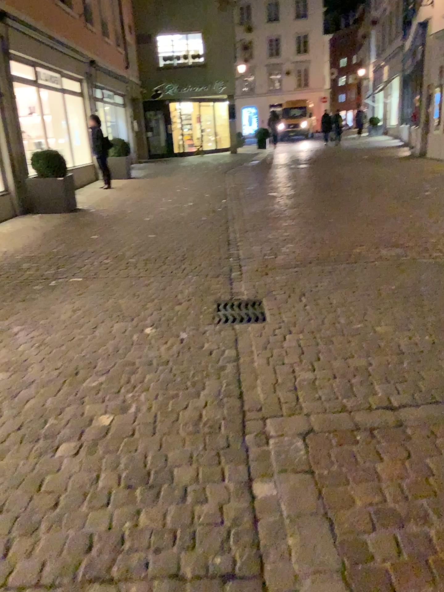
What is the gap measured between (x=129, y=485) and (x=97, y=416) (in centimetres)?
55

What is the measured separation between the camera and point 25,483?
1.95 meters

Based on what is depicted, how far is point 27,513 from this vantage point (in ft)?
5.90

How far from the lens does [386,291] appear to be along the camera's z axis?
3.89m

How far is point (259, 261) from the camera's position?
491cm

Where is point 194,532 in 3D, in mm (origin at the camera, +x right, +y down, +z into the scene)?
(-92, 834, 1689)

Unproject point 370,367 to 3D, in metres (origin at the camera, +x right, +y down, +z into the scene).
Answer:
(0.83, 0.44, 2.74)

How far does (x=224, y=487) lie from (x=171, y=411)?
0.60m

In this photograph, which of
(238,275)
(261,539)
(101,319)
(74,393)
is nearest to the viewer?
(261,539)

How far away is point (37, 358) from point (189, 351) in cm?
94

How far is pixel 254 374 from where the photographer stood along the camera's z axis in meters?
2.75

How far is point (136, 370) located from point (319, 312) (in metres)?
1.44

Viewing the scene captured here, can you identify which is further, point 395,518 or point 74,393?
point 74,393

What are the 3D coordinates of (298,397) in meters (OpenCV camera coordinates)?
(0.39, 0.55, 2.49)

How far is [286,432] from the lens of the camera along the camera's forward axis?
222 cm

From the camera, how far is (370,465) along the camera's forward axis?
1.97 metres

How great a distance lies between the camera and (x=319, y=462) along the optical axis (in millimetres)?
2012

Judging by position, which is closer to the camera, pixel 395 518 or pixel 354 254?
pixel 395 518

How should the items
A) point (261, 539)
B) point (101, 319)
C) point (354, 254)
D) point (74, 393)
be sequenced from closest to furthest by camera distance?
point (261, 539) < point (74, 393) < point (101, 319) < point (354, 254)

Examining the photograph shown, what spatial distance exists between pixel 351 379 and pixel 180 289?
78.1 inches

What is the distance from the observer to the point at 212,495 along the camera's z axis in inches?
73.3

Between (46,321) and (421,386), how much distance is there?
8.41 ft
